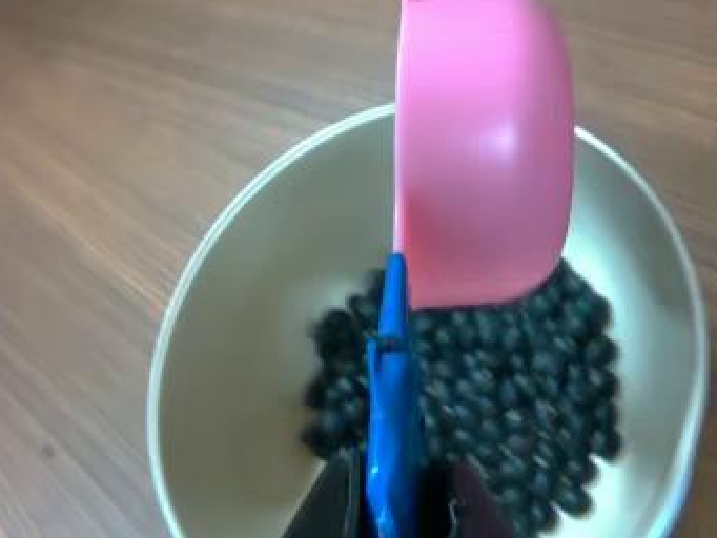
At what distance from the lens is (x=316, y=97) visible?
40.2cm

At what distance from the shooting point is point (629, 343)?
21.9 centimetres

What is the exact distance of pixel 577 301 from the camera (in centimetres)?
22.9

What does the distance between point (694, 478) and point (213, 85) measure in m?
0.360

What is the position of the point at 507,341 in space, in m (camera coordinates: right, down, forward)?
(0.052, 0.025, 0.233)

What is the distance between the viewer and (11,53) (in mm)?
590

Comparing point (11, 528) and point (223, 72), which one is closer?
point (11, 528)

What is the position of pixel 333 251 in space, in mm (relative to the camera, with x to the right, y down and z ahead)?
(-9, -7, 267)

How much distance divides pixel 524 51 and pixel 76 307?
1.177ft

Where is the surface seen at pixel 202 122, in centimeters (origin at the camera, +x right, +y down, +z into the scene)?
(-9.8, -9.3, 43.8)

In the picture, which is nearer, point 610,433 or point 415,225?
point 415,225

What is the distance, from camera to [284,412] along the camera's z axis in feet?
0.862

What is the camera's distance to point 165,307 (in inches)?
15.20

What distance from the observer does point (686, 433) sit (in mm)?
151

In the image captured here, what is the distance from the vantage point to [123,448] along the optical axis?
35.9 cm

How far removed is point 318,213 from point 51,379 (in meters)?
0.233

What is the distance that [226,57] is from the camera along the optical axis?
45.6cm

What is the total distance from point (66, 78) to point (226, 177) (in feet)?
0.703

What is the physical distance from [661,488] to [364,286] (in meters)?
0.147

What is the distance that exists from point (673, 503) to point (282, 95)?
1.092ft

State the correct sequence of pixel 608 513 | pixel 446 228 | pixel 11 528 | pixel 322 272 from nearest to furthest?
pixel 446 228 → pixel 608 513 → pixel 322 272 → pixel 11 528

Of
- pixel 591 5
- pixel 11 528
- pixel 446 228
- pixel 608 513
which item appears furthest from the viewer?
pixel 11 528

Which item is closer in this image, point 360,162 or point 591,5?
point 360,162
